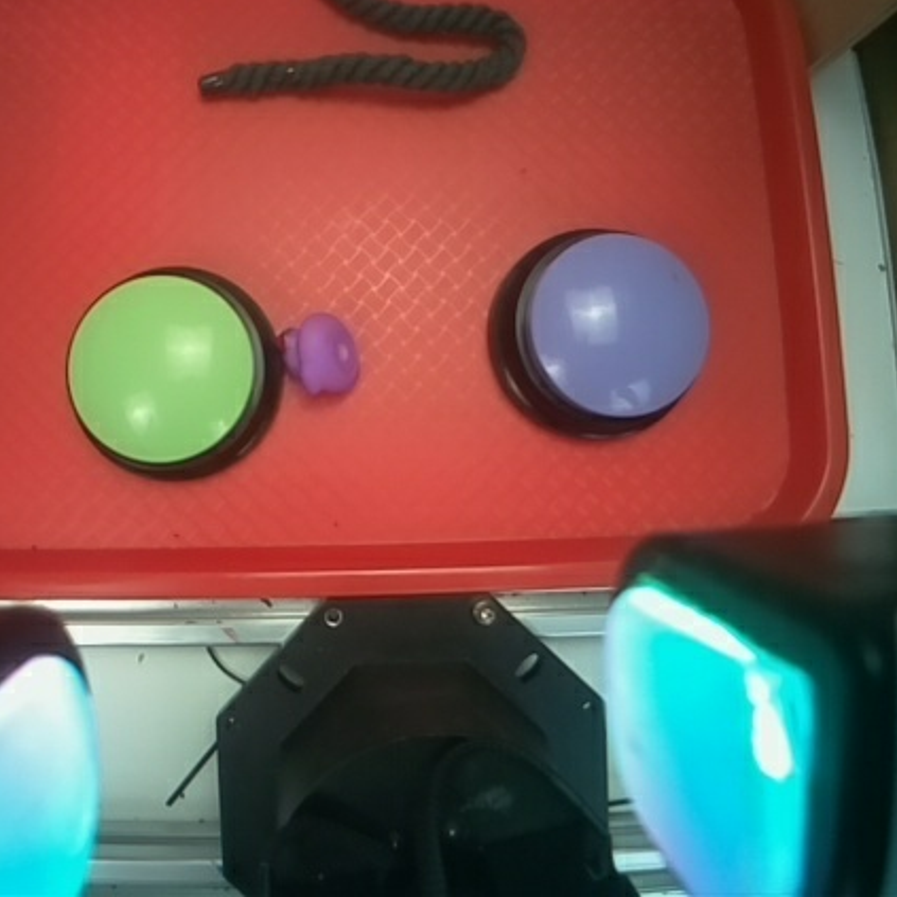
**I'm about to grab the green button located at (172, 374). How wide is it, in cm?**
7.1 centimeters.

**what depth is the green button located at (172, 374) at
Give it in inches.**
10.1 inches.

